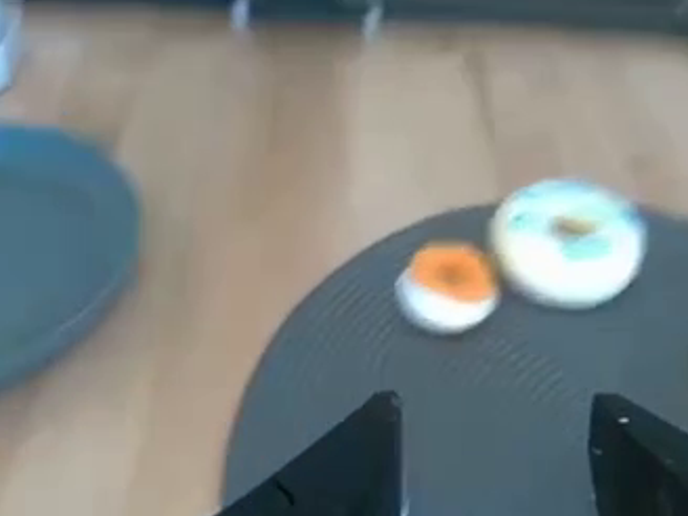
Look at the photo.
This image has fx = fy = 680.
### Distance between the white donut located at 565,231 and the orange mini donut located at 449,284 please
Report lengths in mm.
~73 mm

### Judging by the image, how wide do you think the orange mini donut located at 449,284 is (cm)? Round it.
~5 cm

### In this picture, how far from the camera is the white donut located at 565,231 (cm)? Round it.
~36 cm

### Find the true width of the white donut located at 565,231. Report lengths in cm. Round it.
~8 cm

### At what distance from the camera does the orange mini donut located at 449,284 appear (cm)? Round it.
~34 cm

